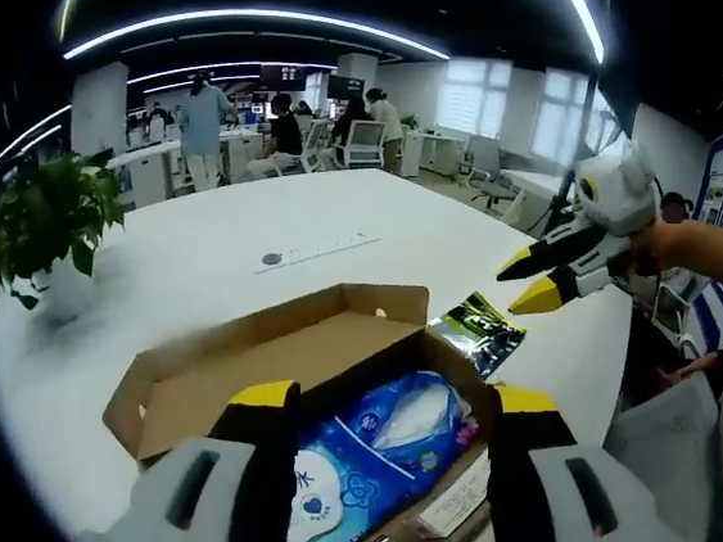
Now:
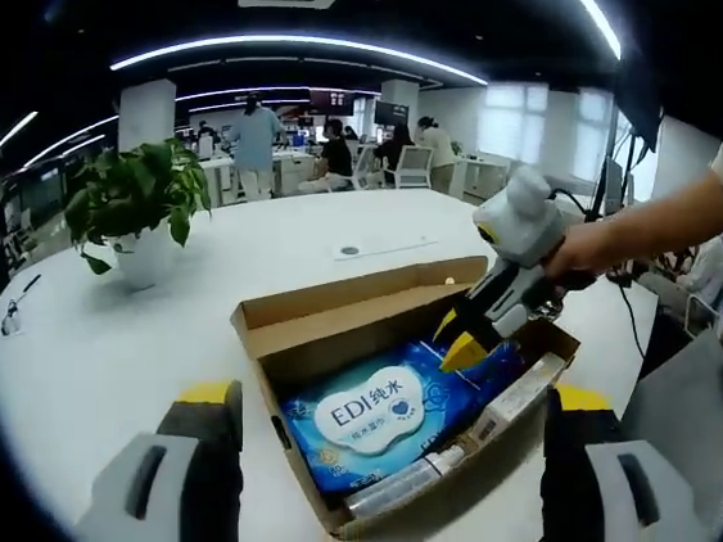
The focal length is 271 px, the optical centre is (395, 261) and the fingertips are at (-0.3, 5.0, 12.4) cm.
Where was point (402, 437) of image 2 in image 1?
[319, 537]
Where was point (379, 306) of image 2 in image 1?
[291, 351]
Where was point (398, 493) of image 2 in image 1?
out of view
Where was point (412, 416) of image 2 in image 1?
[328, 515]
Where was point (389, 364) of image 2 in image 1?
[299, 447]
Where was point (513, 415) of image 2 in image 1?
[449, 530]
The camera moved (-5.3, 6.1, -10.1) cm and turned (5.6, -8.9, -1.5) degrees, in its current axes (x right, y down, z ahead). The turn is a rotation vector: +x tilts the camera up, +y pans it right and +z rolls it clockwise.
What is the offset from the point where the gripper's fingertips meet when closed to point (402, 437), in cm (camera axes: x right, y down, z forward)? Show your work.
Same point in image 1: (319, 537)
Lens distortion: too large to triangulate
Depth ≈ 20.5 cm
Right of the camera ≈ 0.7 cm
Down from the camera ≈ 15.7 cm
From the fingertips = (right, down, depth) − fingertips = (0.7, 15.7, 20.5) − (-0.3, 5.0, 12.4) = (1.0, 10.7, 8.1) cm
Between the fingers? no
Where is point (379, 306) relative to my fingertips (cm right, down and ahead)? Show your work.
Same point in image 1: (291, 351)
Lens distortion: too large to triangulate
Depth ≈ 37.0 cm
Right of the camera = (x − centre x) × depth ÷ focal length = (379 − 395) × 37.0 ÷ 271 = -2.2 cm
Down from the camera = (y − centre y) × depth ÷ focal length = (306 − 261) × 37.0 ÷ 271 = 6.1 cm
From the fingertips = (right, down, depth) − fingertips = (-2.2, 6.1, 37.0) − (-0.3, 5.0, 12.4) = (-1.9, 1.1, 24.6) cm
Between the fingers? no
